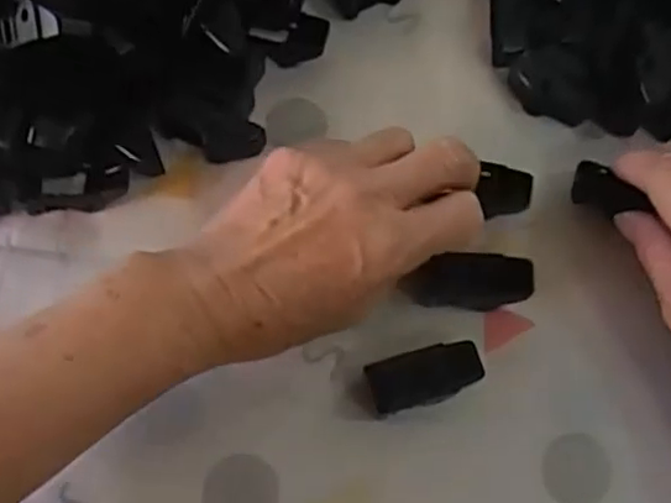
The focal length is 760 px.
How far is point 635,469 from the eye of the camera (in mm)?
328

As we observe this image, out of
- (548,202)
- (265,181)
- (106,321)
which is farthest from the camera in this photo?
(548,202)

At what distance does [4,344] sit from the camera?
0.877ft

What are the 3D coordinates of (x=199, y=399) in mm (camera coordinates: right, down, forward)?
(-58, 64, 326)

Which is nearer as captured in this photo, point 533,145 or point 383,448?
point 383,448

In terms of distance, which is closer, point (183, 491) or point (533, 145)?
point (183, 491)

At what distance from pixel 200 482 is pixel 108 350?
0.081m

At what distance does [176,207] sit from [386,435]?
146 millimetres

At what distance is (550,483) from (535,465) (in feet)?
0.033

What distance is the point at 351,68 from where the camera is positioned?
0.401 metres

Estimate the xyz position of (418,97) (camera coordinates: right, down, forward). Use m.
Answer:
(0.043, -0.081, 0.398)

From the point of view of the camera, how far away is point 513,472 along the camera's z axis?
32.7 centimetres

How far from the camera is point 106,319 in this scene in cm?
28.1

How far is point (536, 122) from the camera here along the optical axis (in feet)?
1.293

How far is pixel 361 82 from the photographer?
40.0 cm

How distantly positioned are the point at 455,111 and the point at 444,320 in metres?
0.113

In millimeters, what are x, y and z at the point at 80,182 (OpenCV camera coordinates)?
(-123, -33, 371)

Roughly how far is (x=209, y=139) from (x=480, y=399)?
174 mm

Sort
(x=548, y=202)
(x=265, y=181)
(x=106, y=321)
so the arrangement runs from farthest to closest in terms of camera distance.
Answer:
1. (x=548, y=202)
2. (x=265, y=181)
3. (x=106, y=321)

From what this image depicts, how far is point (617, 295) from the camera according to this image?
0.351 m

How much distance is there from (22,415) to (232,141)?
0.166 metres

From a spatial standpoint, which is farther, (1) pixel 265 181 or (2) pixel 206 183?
(2) pixel 206 183

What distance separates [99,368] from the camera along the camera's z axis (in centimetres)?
27.0
